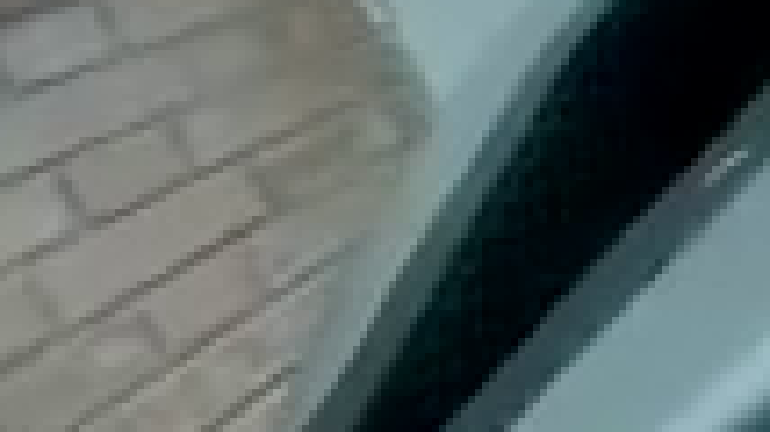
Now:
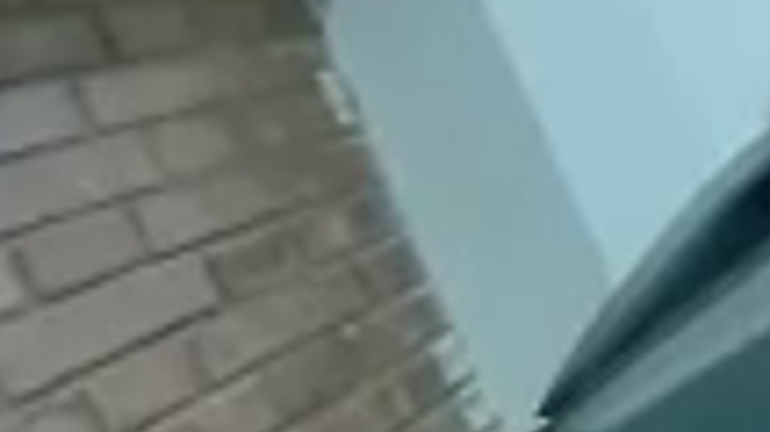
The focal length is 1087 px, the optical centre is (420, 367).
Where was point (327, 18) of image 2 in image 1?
out of view
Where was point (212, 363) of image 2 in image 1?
[267, 273]
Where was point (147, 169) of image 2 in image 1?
[182, 84]
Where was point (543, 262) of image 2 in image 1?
hidden
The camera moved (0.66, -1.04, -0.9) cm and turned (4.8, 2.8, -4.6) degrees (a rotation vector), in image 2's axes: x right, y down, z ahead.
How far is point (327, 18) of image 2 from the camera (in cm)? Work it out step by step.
In image 1: out of view, so can't triangulate
Depth by eye ≈ 113.6 cm
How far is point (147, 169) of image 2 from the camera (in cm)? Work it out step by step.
In image 1: (182, 84)
Lens distortion: too large to triangulate
Depth by eye ≈ 91.0 cm
